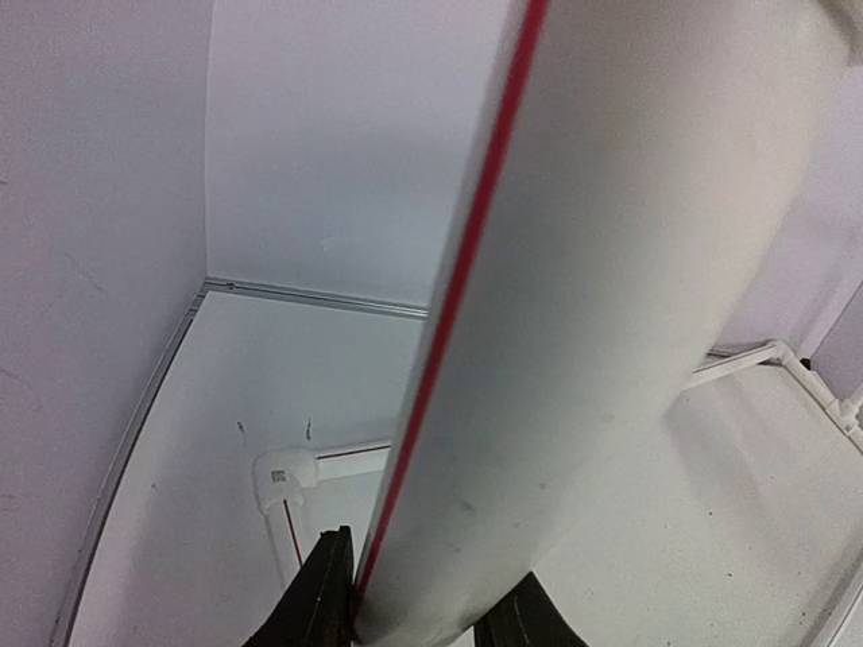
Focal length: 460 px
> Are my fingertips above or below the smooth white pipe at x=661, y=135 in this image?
below
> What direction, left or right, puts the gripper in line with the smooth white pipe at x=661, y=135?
right
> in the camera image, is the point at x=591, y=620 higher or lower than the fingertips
lower
